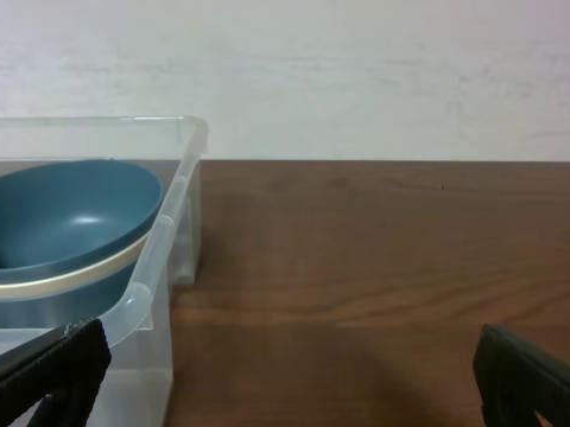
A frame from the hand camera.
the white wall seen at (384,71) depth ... 22.0 in.
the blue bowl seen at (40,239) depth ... 13.7 in.
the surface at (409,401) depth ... 10.4 in.
